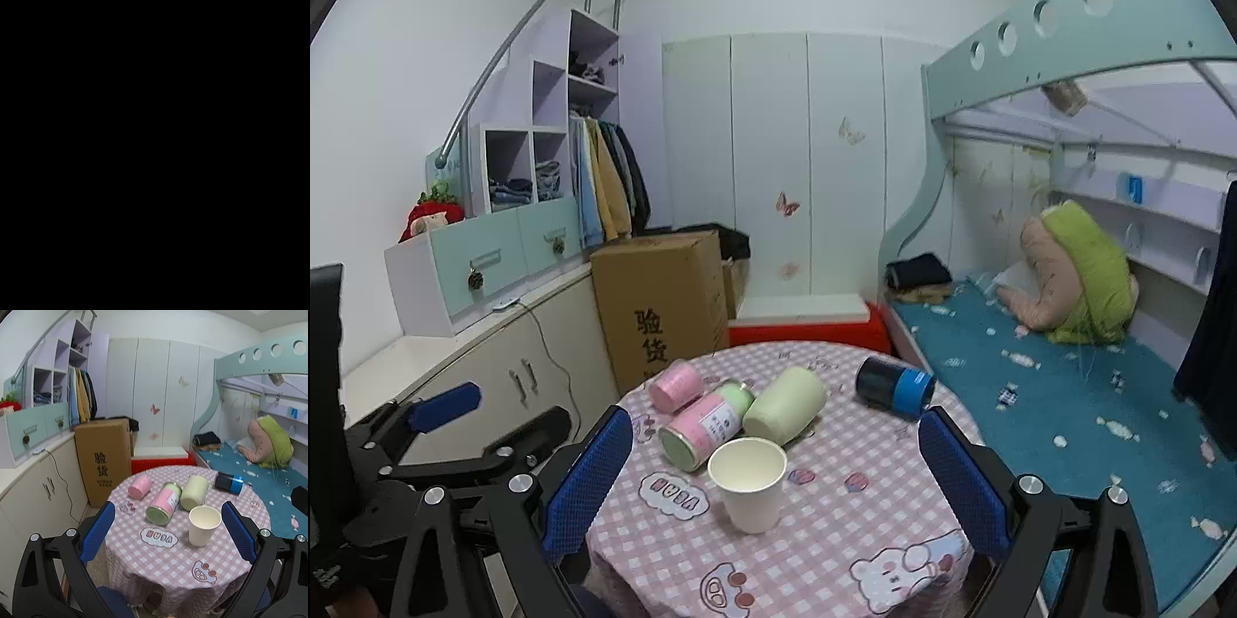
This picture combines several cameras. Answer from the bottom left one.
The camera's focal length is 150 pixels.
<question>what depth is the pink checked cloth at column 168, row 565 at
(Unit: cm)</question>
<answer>27.0 cm</answer>
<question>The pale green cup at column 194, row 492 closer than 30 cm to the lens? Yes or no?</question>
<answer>no</answer>
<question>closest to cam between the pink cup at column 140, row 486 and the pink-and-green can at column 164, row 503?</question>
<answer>the pink-and-green can</answer>
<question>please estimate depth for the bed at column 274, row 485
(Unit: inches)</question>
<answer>38.3 in</answer>
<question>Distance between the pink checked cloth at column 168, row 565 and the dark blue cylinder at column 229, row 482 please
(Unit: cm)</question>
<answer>37.4 cm</answer>
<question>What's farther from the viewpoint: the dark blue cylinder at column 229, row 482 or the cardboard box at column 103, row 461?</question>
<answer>the cardboard box</answer>
